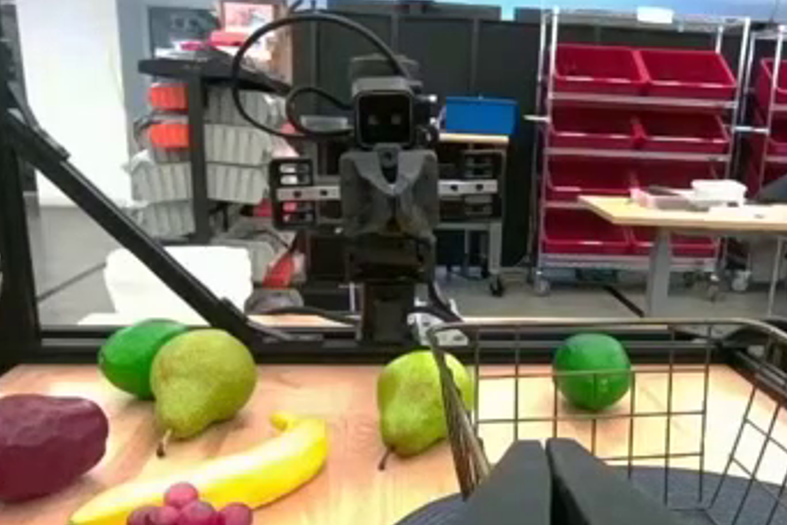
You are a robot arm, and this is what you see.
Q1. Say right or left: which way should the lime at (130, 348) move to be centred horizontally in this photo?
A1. right

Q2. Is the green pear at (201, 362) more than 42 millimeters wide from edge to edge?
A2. yes

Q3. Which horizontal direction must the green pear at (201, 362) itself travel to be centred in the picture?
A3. right

